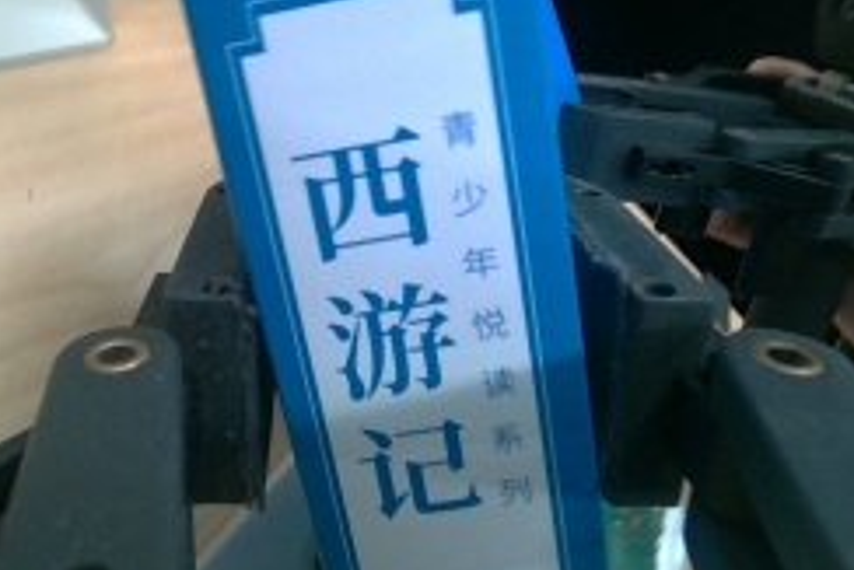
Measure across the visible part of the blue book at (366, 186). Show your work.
Real size ≈ 3.1 cm
Opposite edges: (235, 212), (559, 150)
Size in pixels = √((559 - 235)² + (212 - 150)²) = 330 px
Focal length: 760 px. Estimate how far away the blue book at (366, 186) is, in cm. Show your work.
Distance = focal length × real size / size in pixels = 760 × 3.1 / 330 = 7.1 cm
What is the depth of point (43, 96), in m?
0.269
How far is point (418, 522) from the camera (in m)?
0.081
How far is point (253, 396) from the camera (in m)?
0.078
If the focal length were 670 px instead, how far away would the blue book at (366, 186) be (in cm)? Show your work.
Distance = focal length × real size / size in pixels = 670 × 3.1 / 330 = 6.3 cm
